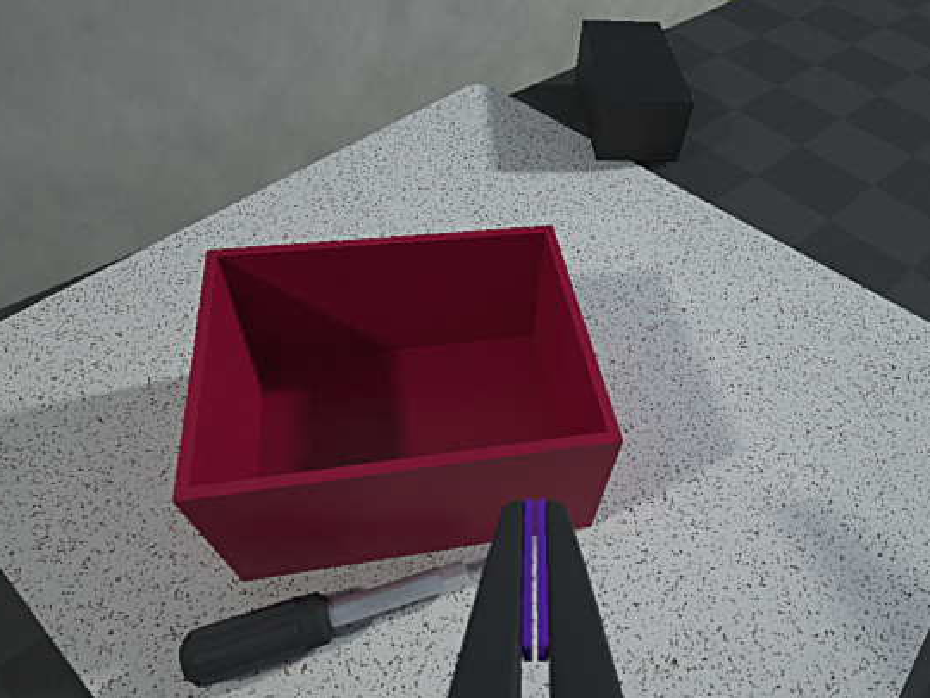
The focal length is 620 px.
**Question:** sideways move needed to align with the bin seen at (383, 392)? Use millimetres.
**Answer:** 72mm left, roughly.

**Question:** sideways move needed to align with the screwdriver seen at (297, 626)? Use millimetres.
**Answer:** 82mm left, roughly.

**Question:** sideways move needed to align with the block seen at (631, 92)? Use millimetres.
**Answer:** 61mm right, roughly.

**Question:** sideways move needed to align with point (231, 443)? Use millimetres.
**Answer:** 115mm left, roughly.

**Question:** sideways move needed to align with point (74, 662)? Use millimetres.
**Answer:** 165mm left, roughly.

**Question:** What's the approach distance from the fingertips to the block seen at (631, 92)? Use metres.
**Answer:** 0.324m from the fingertips.

